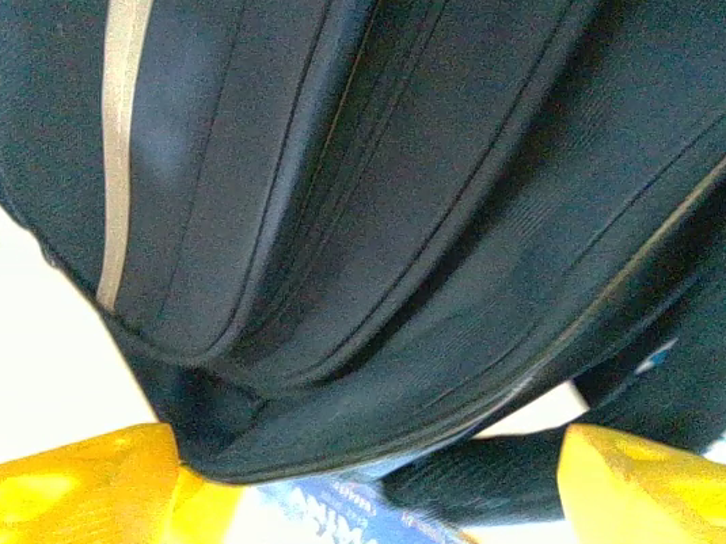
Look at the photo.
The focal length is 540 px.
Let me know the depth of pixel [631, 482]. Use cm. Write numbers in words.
Seven centimetres.

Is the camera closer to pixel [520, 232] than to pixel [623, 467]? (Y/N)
N.

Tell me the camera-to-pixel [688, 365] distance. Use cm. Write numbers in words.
Ten centimetres.

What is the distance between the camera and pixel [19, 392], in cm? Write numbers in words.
Fifty-five centimetres.

